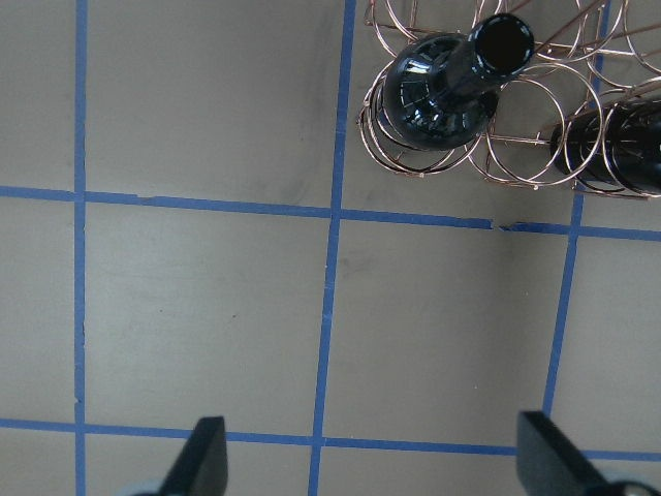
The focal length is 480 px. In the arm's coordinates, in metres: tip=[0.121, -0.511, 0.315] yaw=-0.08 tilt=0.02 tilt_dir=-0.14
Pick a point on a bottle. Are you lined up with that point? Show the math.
Bottle: at (444, 82)
Spot straight below the gripper: (340, 277)
Gap right in the picture ≈ 0.051 m
Gap up in the picture ≈ 0.137 m
Picture right, in the arm's axes = (cos(yaw), sin(yaw)) = (cos(-0.08), sin(-0.08)) = (0.997, -0.080)
Picture up, in the arm's axes = (-sin(yaw), cos(yaw)) = (0.080, 0.997)
Move = gap right * picture right + gap up * picture up = 0.051 * (0.997, -0.080) + 0.137 * (0.080, 0.997) = (0.062, 0.133) m
New position = tip + move = (0.121, -0.511) + (0.062, 0.133) = (0.183, -0.378) m
Distance to move = sqrt(0.062^2 + 0.133^2) = 0.147 m
Lined up (within 0.02 m)? 0.147 >= 0.02, so no
